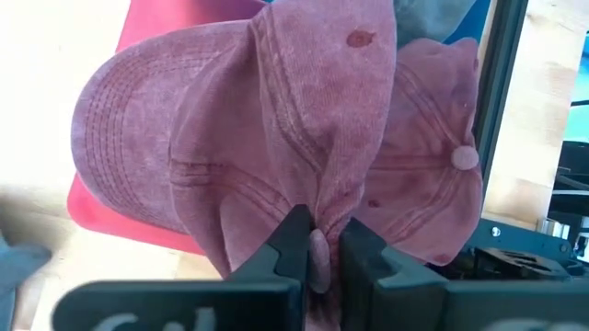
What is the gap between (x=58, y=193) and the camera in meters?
0.260

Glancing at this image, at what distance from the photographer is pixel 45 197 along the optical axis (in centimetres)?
25.9

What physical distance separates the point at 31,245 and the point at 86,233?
41 mm

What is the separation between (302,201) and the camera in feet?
0.338

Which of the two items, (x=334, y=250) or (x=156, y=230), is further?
(x=156, y=230)

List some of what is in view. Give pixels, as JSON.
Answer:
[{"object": "red hat", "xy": [277, 138]}]

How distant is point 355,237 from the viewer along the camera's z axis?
7.6 cm

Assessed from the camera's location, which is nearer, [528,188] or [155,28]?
[155,28]

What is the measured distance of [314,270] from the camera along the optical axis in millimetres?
82

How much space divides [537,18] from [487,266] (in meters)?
0.318

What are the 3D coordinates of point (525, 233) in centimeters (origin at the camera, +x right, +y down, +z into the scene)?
(24.5, 7.2, 31.5)

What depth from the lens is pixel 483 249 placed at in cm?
21.3

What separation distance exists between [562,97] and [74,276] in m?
0.554

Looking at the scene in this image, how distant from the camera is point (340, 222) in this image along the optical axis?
86 millimetres

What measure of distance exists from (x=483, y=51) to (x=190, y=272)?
38.9 cm

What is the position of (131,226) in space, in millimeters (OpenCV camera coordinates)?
(-113, 42, 206)

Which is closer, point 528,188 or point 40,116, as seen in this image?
point 40,116

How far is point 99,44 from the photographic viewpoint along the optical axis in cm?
26.4
